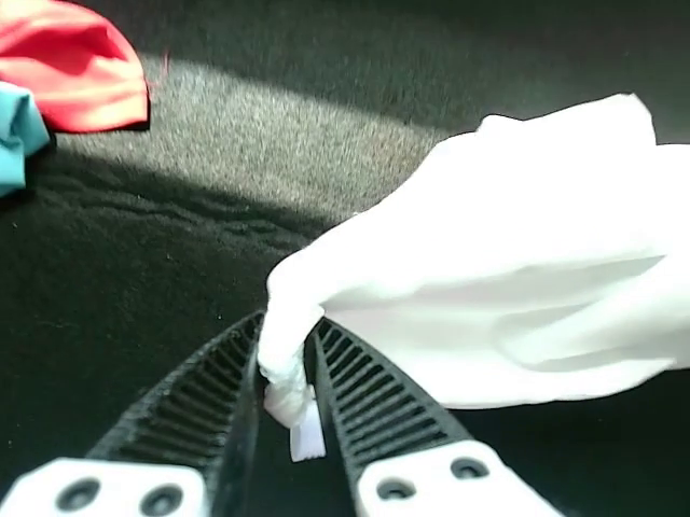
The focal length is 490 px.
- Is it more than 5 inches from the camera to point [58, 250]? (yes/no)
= Yes.
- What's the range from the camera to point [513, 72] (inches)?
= 10.1
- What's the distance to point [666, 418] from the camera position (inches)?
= 9.0
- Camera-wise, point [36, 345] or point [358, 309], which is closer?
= point [358, 309]
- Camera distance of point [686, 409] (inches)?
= 9.1
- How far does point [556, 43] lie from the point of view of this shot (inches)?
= 10.4
